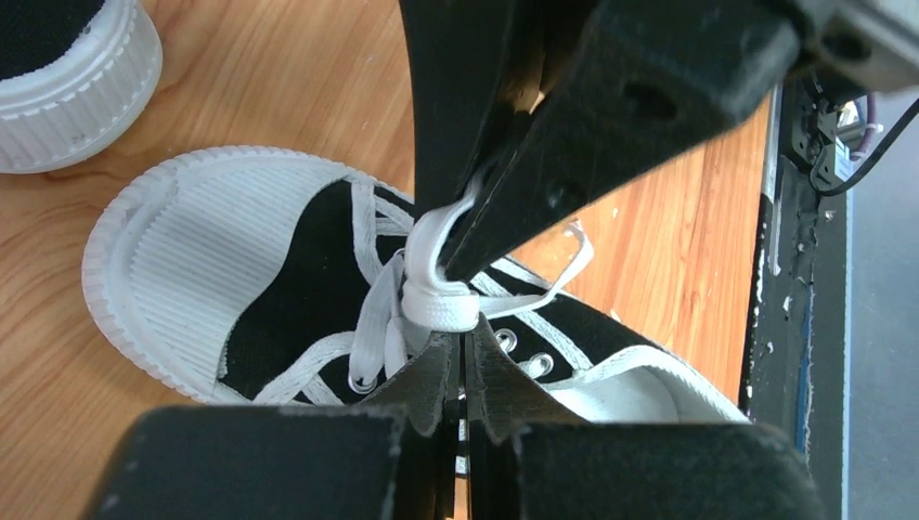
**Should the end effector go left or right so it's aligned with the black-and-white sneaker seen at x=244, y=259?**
Hmm, left.

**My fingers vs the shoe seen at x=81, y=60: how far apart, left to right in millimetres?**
Roughly 99 millimetres left.

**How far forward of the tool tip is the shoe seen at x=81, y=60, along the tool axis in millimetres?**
Looks like 36 millimetres.

